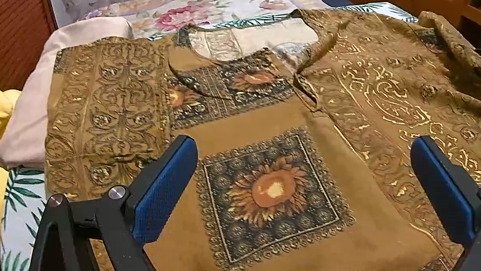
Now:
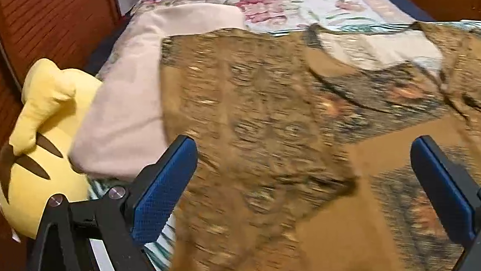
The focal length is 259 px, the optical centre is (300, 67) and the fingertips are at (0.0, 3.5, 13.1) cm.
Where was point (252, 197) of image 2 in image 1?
[95, 172]
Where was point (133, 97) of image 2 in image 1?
[36, 101]
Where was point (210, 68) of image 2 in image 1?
[86, 72]
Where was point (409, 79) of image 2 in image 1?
[264, 65]
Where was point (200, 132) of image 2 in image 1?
[64, 121]
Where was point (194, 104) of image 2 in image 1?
[68, 101]
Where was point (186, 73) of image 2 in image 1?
[68, 78]
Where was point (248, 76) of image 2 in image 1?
[115, 76]
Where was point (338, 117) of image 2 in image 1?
[181, 106]
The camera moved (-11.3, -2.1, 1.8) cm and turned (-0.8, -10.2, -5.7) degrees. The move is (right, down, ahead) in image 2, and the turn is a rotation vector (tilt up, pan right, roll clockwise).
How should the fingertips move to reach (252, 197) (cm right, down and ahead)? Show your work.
In image 1: (95, 172)
Lens distortion: too large to triangulate
Estimated depth ≈ 15.8 cm
Right of the camera ≈ -3.3 cm
Down from the camera ≈ 8.8 cm
Offset = (right, down, depth) - fingertips = (-3.3, 8.8, 15.8) - (0.0, 3.5, 13.1) = (-3.3, 5.3, 2.7) cm
Between the fingers? no
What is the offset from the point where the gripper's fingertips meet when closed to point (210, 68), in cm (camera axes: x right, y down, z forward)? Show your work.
In image 1: (86, 72)
Lens distortion: too large to triangulate
Estimated depth ≈ 24.1 cm
Right of the camera ≈ -8.8 cm
Down from the camera ≈ 0.1 cm
Offset = (right, down, depth) - fingertips = (-8.8, 0.1, 24.1) - (0.0, 3.5, 13.1) = (-8.8, -3.4, 11.0) cm
Between the fingers? no
